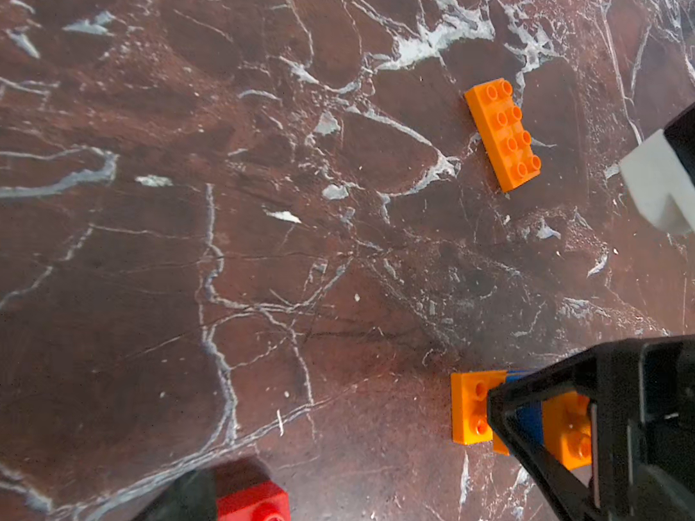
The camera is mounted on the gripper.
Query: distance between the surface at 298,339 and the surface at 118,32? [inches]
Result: About 5.1 in.
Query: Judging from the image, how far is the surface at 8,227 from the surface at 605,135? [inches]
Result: About 15.0 in.
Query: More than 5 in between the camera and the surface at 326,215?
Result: yes
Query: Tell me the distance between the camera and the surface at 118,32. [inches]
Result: I'd estimate 7.0 in.
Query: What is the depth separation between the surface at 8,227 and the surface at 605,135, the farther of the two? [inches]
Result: About 7.0 in.
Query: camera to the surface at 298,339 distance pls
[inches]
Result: I'd estimate 7.5 in.
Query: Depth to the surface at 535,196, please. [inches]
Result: I'd estimate 10.9 in.
